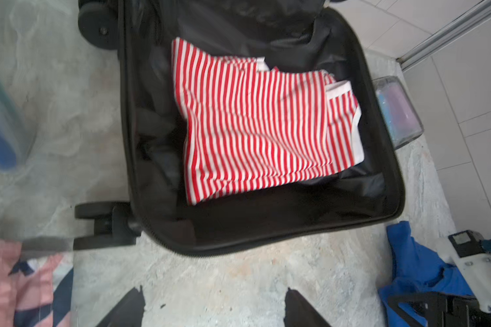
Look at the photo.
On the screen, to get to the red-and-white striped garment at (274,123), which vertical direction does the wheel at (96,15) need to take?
down
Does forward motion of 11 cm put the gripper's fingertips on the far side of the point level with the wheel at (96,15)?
no
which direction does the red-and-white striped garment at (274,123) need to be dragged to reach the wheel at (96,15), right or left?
left
